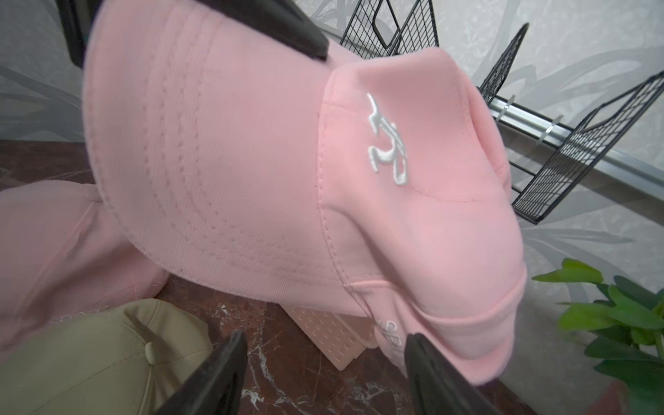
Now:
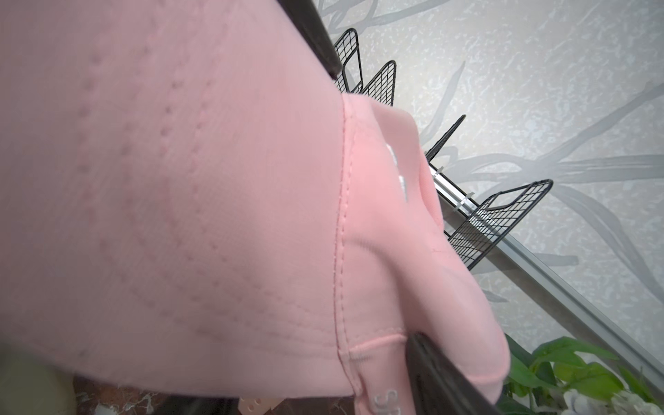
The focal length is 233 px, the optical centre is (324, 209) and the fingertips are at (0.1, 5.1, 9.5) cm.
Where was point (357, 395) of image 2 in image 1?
[370, 318]
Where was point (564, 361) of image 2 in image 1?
out of view
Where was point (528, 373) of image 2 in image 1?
[650, 315]
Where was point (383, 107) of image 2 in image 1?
[388, 65]
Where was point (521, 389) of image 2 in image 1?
[641, 334]
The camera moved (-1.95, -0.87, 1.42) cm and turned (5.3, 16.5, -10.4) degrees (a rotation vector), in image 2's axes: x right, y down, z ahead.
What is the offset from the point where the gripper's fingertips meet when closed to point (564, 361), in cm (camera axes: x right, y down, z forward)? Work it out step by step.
In image 1: out of view, so can't triangulate
Depth: about 21.2 cm
Right of the camera: about 21.9 cm
Down from the camera: about 13.0 cm
Offset = (right, down, depth) - fingertips = (21.9, 13.0, 21.2) - (0.1, 5.1, 9.5) = (21.8, 7.9, 11.7) cm
Between the fingers? no
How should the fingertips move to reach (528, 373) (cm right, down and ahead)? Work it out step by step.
In image 1: (650, 315)
Lens distortion: small
Corrected for the turn = (650, 315) rotated by (-5.3, -16.5, 10.4) degrees = (497, 350)
Disparity in x = 497 - 528 = -31 px
Pixels from centre = 497 - 324 = 173 px
Depth = (focal length * move right - pixels from centre * move ahead) / disparity = (233 * (-1.95) - 173 * 1.42) / (-31) = (-454.35 - 245.66) / (-31) = -700.01 / (-31) = 22.6 cm
Right of the camera: about 19.9 cm
Down from the camera: about 14.9 cm
Offset = (right, down, depth) - fingertips = (19.9, 14.9, 22.6) - (0.1, 5.1, 9.5) = (19.8, 9.8, 13.1) cm
Between the fingers? no
